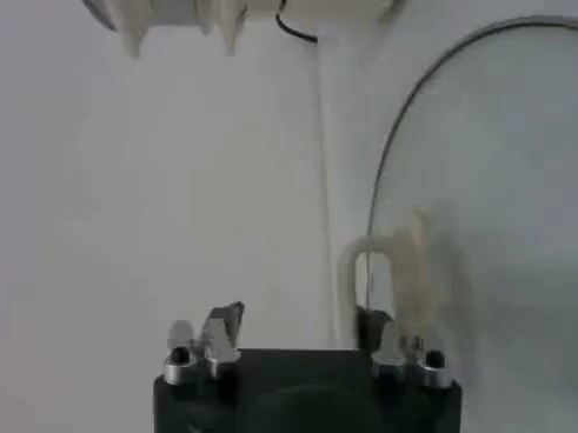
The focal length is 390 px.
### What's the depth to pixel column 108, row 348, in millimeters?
471

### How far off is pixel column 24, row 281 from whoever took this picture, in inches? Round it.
18

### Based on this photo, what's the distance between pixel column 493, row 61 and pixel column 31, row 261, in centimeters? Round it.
52

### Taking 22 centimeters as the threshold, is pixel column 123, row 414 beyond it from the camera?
yes

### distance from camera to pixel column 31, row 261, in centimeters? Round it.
47

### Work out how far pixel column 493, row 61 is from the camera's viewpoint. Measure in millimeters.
190

